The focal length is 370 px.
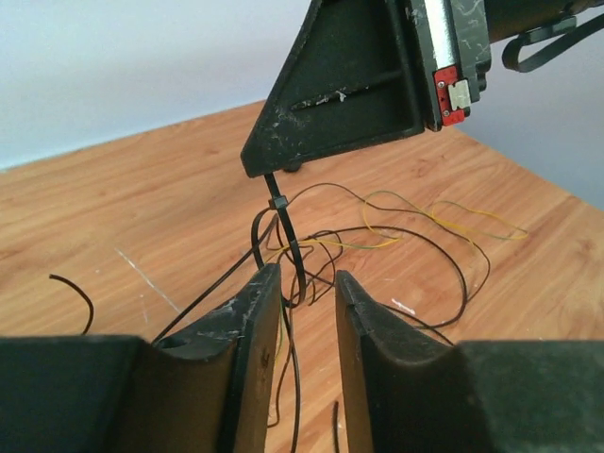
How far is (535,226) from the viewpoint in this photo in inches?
19.09

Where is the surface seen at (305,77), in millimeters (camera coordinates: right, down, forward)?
(-1, -62, 151)

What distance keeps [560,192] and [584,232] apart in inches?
3.35

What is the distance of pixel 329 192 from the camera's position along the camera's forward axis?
47.7 centimetres

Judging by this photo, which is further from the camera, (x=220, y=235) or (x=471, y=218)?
(x=471, y=218)

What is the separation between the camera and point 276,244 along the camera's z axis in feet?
1.317

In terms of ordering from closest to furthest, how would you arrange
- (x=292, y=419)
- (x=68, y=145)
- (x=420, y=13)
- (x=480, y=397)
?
(x=480, y=397) → (x=420, y=13) → (x=292, y=419) → (x=68, y=145)

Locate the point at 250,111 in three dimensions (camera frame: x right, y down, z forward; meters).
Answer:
(-0.092, -0.190, 0.593)

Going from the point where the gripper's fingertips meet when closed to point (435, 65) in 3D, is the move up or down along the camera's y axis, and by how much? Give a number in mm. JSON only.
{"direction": "up", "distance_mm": 75}

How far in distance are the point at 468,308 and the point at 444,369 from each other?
0.377 meters

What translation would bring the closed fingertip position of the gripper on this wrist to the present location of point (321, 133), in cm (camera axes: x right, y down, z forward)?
(0.7, -6.0, 1.0)

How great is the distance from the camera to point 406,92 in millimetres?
139

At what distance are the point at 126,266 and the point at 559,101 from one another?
66.1 centimetres

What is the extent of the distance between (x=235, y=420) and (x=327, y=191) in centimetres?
42.4

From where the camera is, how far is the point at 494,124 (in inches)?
26.19

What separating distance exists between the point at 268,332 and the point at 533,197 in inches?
21.63

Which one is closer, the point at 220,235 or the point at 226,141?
the point at 220,235

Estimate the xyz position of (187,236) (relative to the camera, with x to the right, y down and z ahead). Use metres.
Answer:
(-0.129, 0.007, 0.394)

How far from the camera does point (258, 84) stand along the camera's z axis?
2.030ft

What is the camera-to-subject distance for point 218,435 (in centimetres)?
6.2

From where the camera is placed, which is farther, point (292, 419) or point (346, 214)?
point (346, 214)

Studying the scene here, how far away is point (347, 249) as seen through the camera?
0.411 meters

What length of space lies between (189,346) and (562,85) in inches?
27.35

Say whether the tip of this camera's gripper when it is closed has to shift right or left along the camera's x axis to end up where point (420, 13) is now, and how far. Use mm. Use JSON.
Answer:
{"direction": "right", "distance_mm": 38}

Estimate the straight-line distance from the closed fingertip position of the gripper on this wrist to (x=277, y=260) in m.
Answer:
0.238

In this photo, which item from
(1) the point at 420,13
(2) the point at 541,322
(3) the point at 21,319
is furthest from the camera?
(2) the point at 541,322

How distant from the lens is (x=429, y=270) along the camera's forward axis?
1.328 feet
